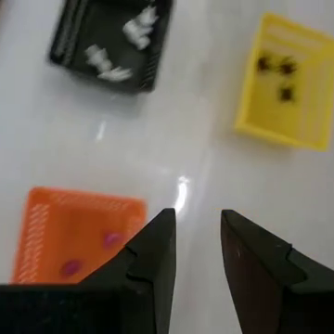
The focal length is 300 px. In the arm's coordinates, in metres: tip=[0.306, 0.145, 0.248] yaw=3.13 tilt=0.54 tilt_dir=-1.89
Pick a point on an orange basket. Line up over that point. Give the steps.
Orange basket: pixel (72, 243)
Going straight down, the gripper lands at: (142, 221)
Gap right in the image: about -0.078 m
Gap up in the image: about -0.024 m
Image right, in the arm's axes = (cos(yaw), sin(yaw)) = (cos(3.13), sin(3.13)) = (-1.000, 0.012)
Image up, in the arm's axes = (-sin(yaw), cos(yaw)) = (-0.012, -1.000)
Move = gap right * image right + gap up * image up = -0.078 * (-1.000, 0.012) + (-0.024) * (-0.012, -1.000) = (0.078, 0.023) m
Target = tip + move = (0.306, 0.145) + (0.078, 0.023) = (0.384, 0.168) m
Length of the move = sqrt(0.078^2 + 0.023^2) = 0.081 m
Already lined up (within 0.02 m)? 0.081 >= 0.02, so no
